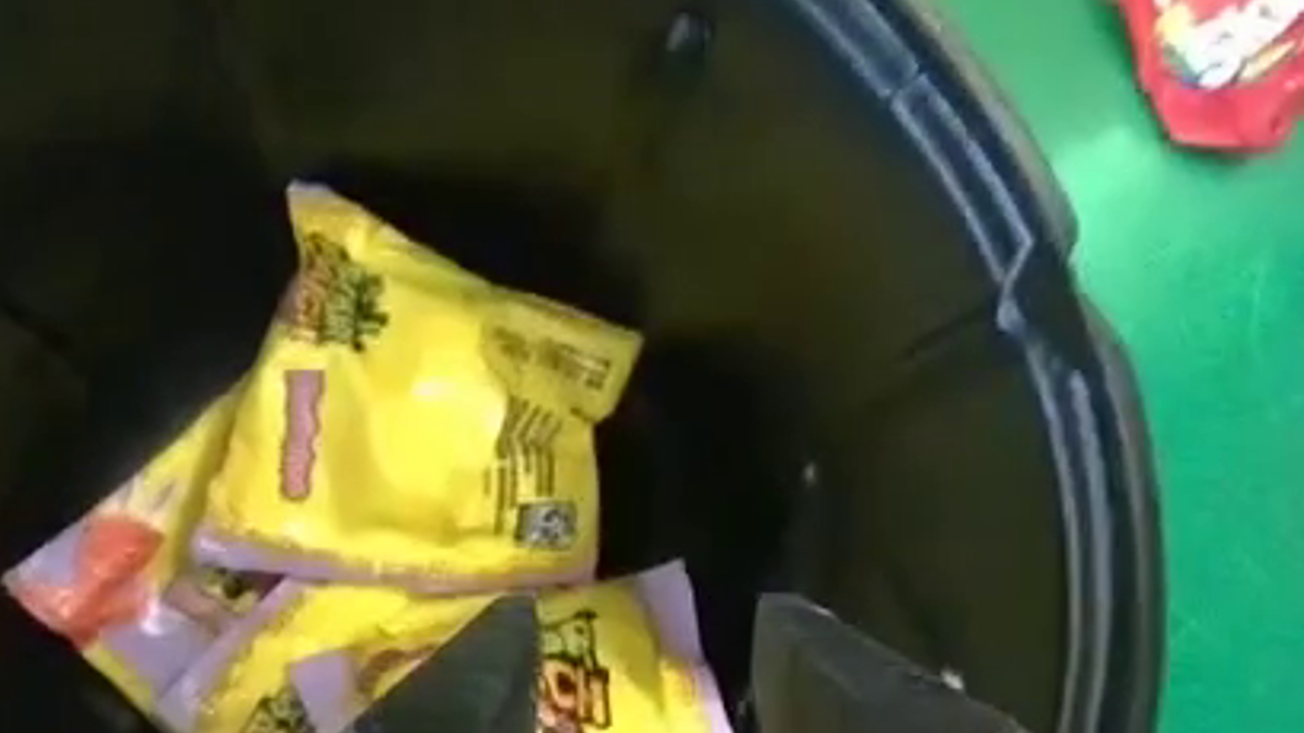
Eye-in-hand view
Does the yellow candy packet at (435, 384) surpass 0.04 meters in width?
=> Yes.
